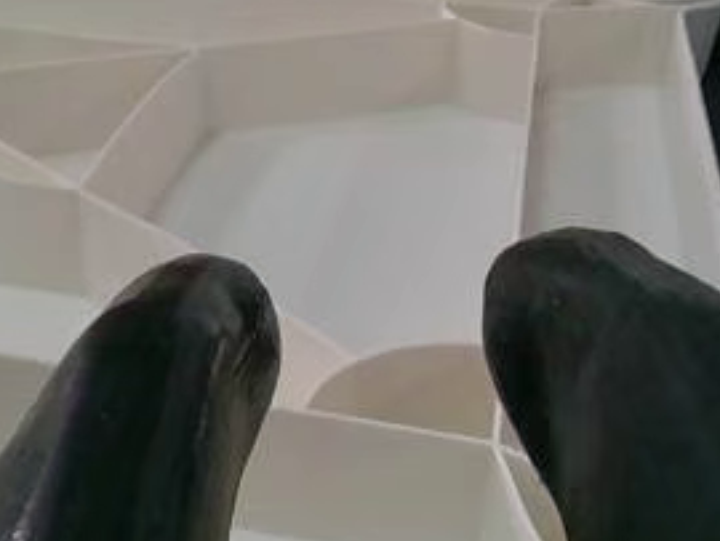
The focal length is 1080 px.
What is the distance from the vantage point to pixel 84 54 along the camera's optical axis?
341mm

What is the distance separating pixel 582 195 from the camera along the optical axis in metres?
0.302

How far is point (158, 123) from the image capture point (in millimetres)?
340

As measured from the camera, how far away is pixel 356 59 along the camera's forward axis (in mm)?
361

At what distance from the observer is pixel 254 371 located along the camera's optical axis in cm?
8.8

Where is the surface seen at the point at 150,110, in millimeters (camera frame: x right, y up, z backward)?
(-67, 51, -341)

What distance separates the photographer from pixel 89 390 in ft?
0.234

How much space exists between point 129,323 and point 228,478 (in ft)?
0.045

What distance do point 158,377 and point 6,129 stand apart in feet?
0.849

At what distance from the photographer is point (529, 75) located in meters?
0.359

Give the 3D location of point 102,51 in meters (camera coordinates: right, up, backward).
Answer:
(-0.082, 0.070, -0.337)

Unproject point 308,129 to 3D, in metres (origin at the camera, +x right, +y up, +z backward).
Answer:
(-0.018, 0.047, -0.358)

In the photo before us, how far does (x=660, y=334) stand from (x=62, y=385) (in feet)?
0.135

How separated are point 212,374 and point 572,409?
28 millimetres

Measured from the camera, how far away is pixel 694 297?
0.079 m

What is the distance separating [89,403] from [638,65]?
325 mm

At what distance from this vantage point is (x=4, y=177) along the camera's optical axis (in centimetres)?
27.5
